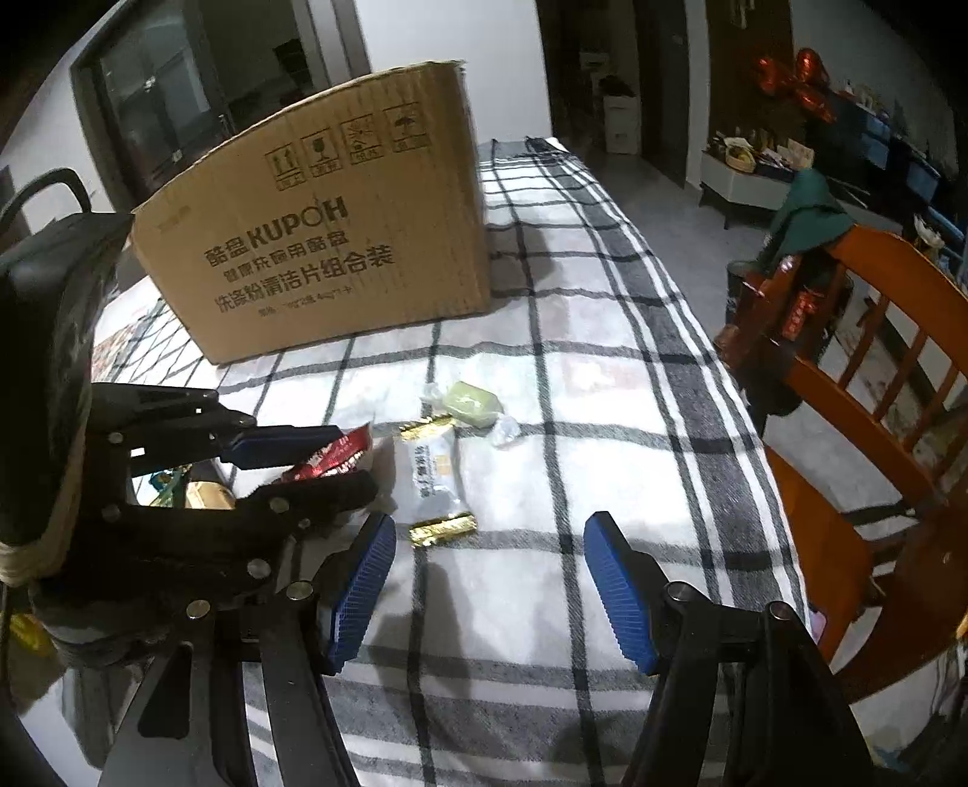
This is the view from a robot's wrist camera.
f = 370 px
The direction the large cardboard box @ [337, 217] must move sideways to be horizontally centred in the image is right.
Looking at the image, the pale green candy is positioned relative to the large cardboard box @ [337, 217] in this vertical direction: down.
